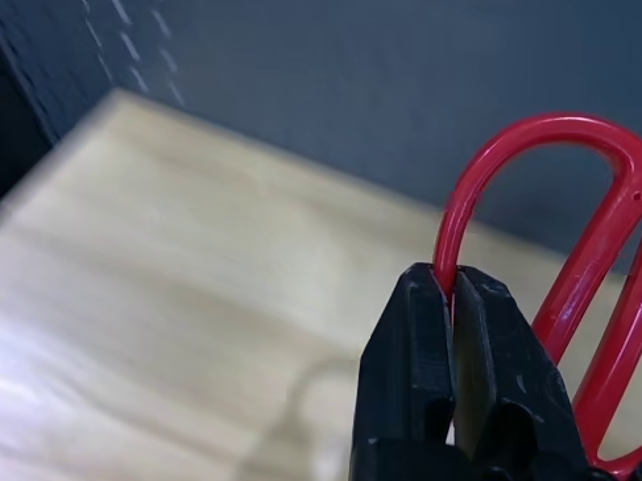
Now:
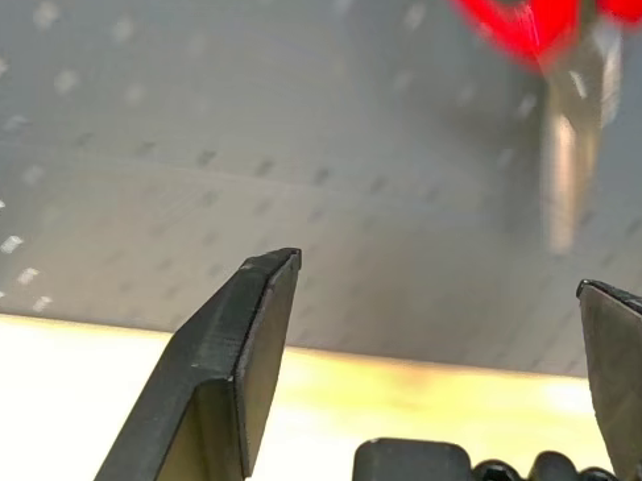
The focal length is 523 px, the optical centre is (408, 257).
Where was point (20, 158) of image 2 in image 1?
out of view
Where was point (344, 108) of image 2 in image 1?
out of view
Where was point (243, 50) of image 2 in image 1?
out of view
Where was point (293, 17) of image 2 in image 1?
out of view
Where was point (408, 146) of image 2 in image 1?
out of view
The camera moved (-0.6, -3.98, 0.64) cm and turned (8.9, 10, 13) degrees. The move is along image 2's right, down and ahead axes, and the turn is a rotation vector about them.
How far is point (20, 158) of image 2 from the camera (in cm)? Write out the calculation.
Match in image 1: out of view, so can't triangulate
Depth by eye ≈ 20.1 cm
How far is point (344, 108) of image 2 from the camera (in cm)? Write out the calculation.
Match in image 1: out of view, so can't triangulate
Depth by eye ≈ 19.0 cm
